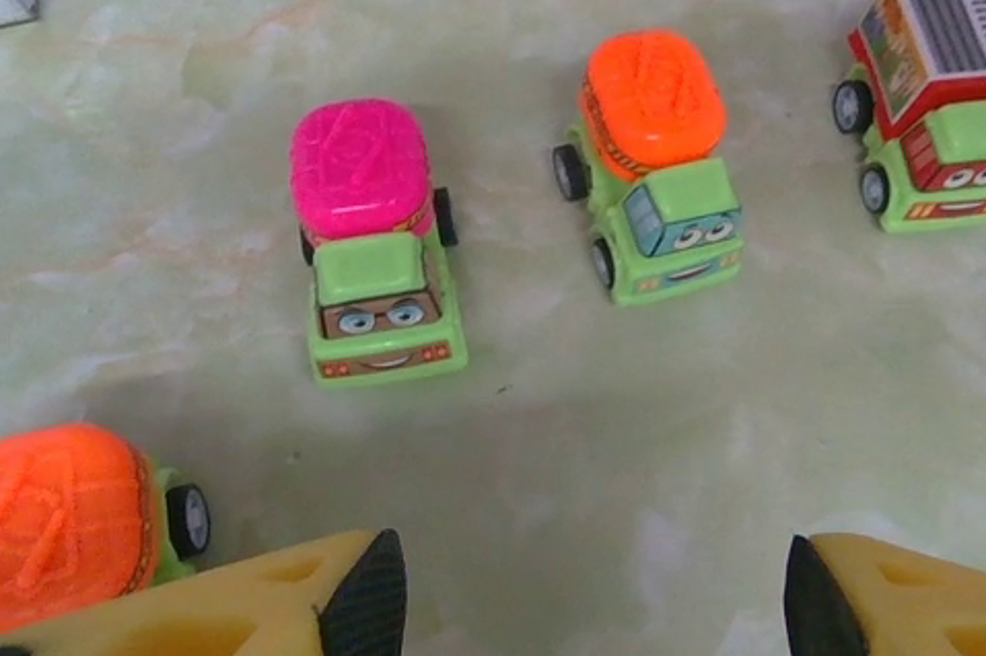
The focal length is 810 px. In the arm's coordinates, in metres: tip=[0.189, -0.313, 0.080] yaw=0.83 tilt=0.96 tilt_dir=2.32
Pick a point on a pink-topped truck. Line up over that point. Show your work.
Pink-topped truck: pixel (371, 243)
Going straight down, the gripper lands at: (557, 574)
Gap right in the image ≈ -0.037 m
Gap up in the image ≈ 0.053 m
Image right, in the arm's axes = (cos(yaw), sin(yaw)) = (cos(0.83), sin(0.83)) = (0.675, 0.738)
Image up, in the arm's axes = (-sin(yaw), cos(yaw)) = (-0.738, 0.675)
Move = gap right × image right + gap up × image up = -0.037 × (0.675, 0.738) + 0.053 × (-0.738, 0.675) = (-0.064, 0.008) m
Goal = tip + move = (0.189, -0.313) + (-0.064, 0.008) = (0.125, -0.305) m
Distance to move = √((-0.064)² + 0.008²) = 0.064 m
Already lined up (within 0.02 m)? 0.064 ≥ 0.02, so no
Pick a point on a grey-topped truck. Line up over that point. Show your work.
Grey-topped truck: pixel (939, 97)
Going straight down, the gripper lands at: (557, 574)
Gap right in the image ≈ 0.075 m
Gap up in the image ≈ 0.093 m
Image right, in the arm's axes = (cos(yaw), sin(yaw)) = (cos(0.83), sin(0.83)) = (0.675, 0.738)
Image up, in the arm's axes = (-sin(yaw), cos(yaw)) = (-0.738, 0.675)
Move = gap right × image right + gap up × image up = 0.075 × (0.675, 0.738) + 0.093 × (-0.738, 0.675) = (-0.018, 0.118) m
Goal = tip + move = (0.189, -0.313) + (-0.018, 0.118) = (0.171, -0.195) m
Distance to move = √((-0.018)² + 0.118²) = 0.119 m
Already lined up (within 0.02 m)? 0.119 ≥ 0.02, so no
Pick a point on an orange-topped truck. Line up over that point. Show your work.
Orange-topped truck: pixel (653, 169)
Going straight down, the gripper lands at: (557, 574)
Gap right in the image ≈ 0.015 m
Gap up in the image ≈ 0.073 m
Image right, in the arm's axes = (cos(yaw), sin(yaw)) = (cos(0.83), sin(0.83)) = (0.675, 0.738)
Image up, in the arm's axes = (-sin(yaw), cos(yaw)) = (-0.738, 0.675)
Move = gap right × image right + gap up × image up = 0.015 × (0.675, 0.738) + 0.073 × (-0.738, 0.675) = (-0.044, 0.060) m
Goal = tip + move = (0.189, -0.313) + (-0.044, 0.060) = (0.145, -0.253) m
Distance to move = √((-0.044)² + 0.060²) = 0.074 m
Already lined up (within 0.02 m)? 0.074 ≥ 0.02, so no
